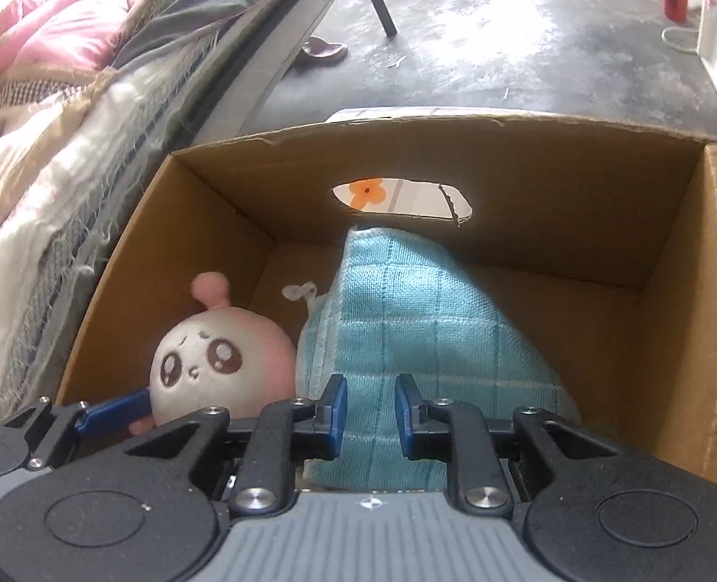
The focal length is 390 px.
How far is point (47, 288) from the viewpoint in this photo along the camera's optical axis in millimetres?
330

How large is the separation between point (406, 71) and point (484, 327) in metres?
0.986

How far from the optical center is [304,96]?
1.070 m

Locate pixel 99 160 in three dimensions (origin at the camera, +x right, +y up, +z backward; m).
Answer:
(-0.292, 0.145, -0.359)

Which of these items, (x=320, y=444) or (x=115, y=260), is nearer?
(x=320, y=444)

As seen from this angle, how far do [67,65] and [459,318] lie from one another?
710 mm

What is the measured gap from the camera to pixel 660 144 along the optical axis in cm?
9.0

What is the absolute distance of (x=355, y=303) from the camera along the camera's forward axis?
187 millimetres

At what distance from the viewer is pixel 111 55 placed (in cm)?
50.4

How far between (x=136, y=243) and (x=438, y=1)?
1.331 meters

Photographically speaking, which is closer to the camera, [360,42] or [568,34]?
[568,34]

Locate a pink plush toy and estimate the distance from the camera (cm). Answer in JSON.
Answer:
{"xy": [216, 358], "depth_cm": 18.0}

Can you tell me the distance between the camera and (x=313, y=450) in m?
0.090

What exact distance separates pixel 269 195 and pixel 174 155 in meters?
0.064

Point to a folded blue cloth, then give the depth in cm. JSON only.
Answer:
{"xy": [417, 321], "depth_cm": 17.3}

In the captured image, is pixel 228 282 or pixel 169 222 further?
pixel 228 282

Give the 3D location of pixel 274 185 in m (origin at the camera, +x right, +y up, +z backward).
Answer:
(-0.046, 0.057, -0.206)

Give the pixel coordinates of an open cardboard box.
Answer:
[714,310]

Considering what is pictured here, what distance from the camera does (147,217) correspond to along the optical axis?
7.81 inches

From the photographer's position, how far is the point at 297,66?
1162 mm
